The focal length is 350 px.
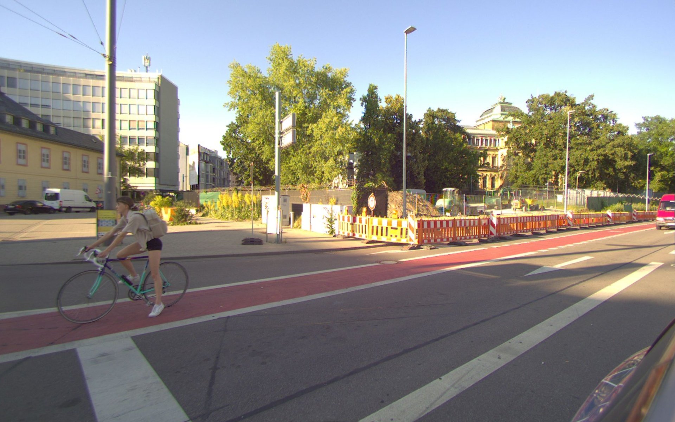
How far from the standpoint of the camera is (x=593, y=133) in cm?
6662

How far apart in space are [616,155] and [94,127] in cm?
10097

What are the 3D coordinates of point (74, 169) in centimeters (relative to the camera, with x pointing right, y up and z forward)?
(-3752, 518, 5053)

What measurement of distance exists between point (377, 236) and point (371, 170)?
37.9 meters

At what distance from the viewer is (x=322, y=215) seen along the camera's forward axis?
1779cm

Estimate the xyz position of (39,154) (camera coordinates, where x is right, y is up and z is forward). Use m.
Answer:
(-37.47, 6.48, 44.57)

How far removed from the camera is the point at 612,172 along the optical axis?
218ft

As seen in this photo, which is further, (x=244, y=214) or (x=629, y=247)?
(x=244, y=214)

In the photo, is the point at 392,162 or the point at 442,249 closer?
the point at 442,249

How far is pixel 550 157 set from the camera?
64.9 m

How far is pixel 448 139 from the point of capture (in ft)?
183

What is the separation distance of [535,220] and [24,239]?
25568mm

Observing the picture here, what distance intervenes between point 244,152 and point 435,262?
4469 centimetres

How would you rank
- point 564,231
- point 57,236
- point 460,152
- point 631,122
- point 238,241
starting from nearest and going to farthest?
point 238,241
point 57,236
point 564,231
point 460,152
point 631,122

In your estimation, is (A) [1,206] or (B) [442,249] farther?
(A) [1,206]

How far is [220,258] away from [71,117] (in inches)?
3207

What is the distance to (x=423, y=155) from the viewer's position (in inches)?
2187

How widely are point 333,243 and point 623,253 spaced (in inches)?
374

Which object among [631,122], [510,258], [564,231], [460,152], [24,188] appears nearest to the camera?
[510,258]

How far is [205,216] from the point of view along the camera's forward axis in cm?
3091

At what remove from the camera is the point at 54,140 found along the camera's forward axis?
152 feet

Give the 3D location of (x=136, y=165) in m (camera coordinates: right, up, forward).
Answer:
(-36.65, 7.38, 65.15)

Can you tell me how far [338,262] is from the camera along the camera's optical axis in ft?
31.2
